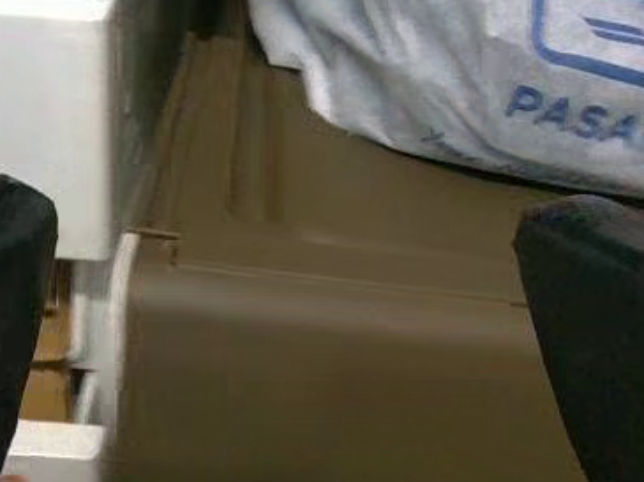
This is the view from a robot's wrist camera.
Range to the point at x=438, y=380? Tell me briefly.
The z-distance from the camera to the point at x=438, y=380 is 22.2 centimetres.
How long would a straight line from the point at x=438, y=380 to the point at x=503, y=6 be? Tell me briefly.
The estimated distance from the point at x=503, y=6 to the point at x=438, y=380 is 14.4 centimetres.
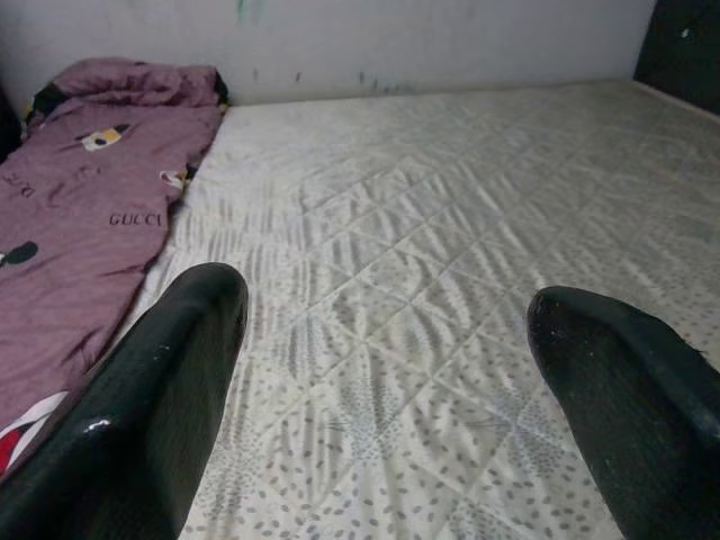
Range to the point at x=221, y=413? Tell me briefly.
The z-distance from the camera to the point at x=221, y=413 is 9.1 centimetres.
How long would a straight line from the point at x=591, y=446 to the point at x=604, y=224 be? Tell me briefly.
The estimated distance from the point at x=604, y=224 to the point at x=591, y=446 is 77.0 centimetres.
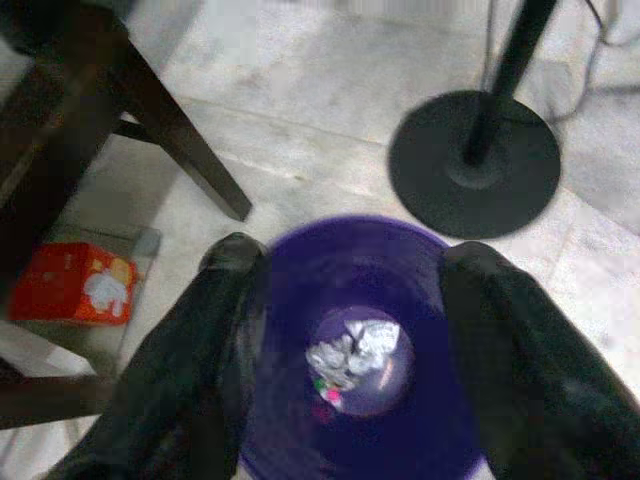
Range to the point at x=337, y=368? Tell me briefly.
The z-distance from the camera to the point at x=337, y=368 is 60.3 centimetres.
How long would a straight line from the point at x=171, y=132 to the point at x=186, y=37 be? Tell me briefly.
The estimated distance from the point at x=186, y=37 to the point at x=171, y=132 is 50.5 centimetres.
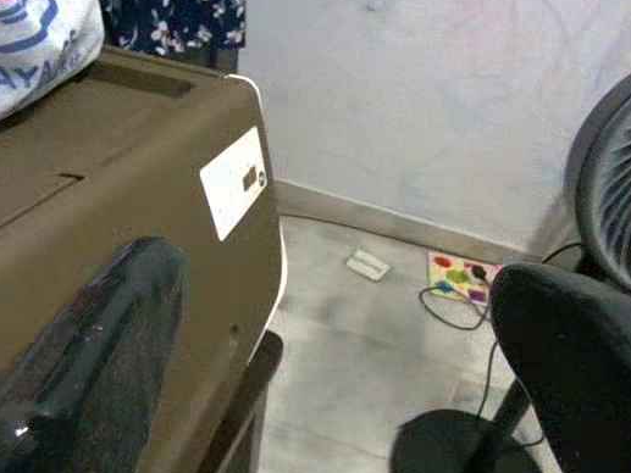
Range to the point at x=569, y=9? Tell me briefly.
The z-distance from the camera to the point at x=569, y=9 is 112.4 centimetres.
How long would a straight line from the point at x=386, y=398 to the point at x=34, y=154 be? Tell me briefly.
The estimated distance from the point at x=34, y=154 to the point at x=386, y=398 is 87.6 centimetres.
